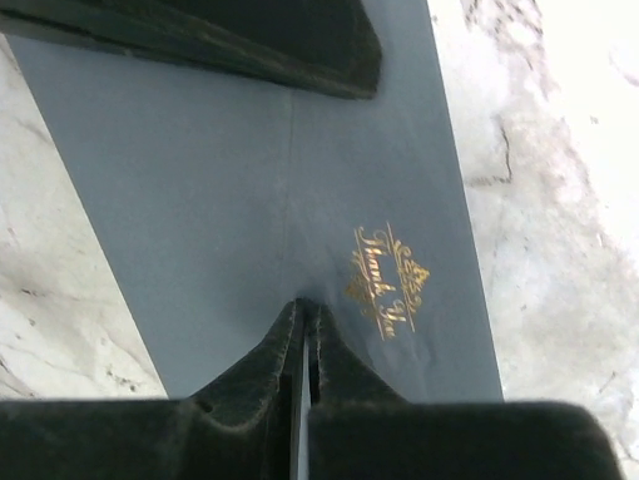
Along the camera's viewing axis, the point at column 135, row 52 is 10.9 cm out.
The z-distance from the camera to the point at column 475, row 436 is 3.2 cm.
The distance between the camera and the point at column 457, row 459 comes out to 3.1 cm.
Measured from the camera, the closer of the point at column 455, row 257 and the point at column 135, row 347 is the point at column 455, row 257.
